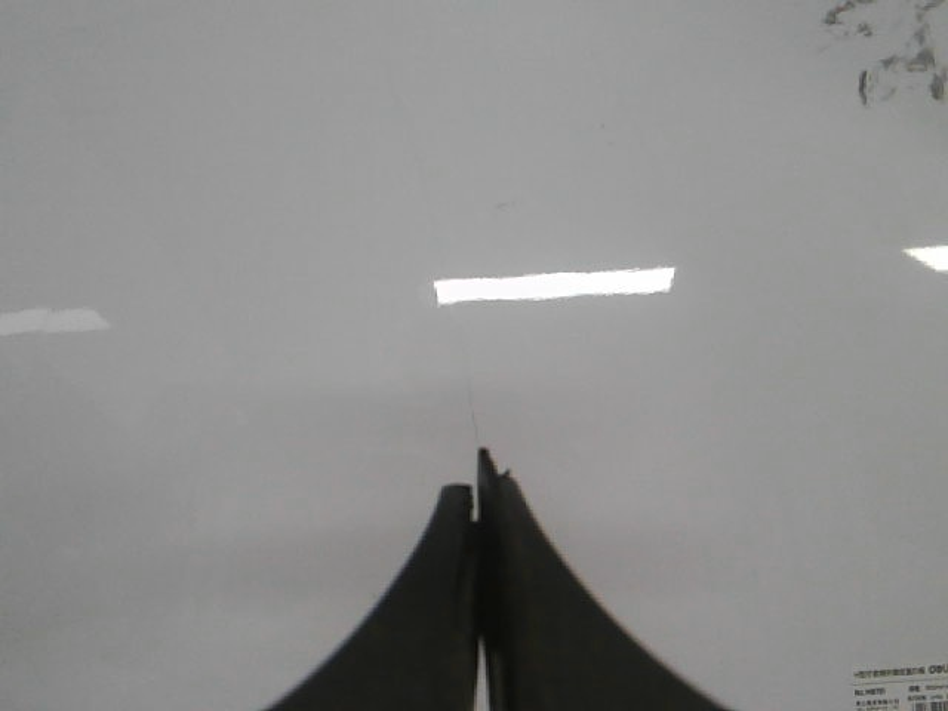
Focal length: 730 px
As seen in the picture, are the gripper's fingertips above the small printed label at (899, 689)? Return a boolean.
true

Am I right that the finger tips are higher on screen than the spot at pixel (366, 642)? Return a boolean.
true

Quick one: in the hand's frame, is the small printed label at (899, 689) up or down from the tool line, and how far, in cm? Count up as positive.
-17.1

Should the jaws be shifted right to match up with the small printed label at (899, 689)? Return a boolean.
true

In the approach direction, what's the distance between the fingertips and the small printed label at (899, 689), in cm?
13.6

